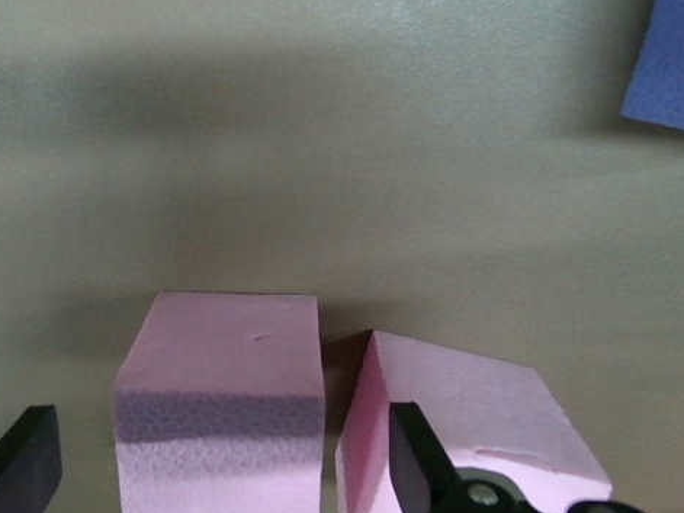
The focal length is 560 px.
(1) Swiping the purple block @ [676, 89] away from the gripper: right or left, from the camera's view?
Solution: right
(2) A curtain is lowered over the photo from its top edge. Which of the purple block @ [676, 89] or the pink block @ [218, 390] gets covered first?
Solution: the purple block
(3) To pass between the pink block @ [218, 390] and the purple block @ [676, 89] without going around either, which side of the pink block @ [218, 390] should the fingers skim past, right or left?
Solution: right
(4) Which half of the photo, right or left, would you crop off to keep the pink block @ [218, 390]?
Solution: right
(5) If this picture were rotated 90 degrees counterclockwise, which of the purple block @ [676, 89] or the pink block @ [218, 390] would be further left?
Solution: the purple block
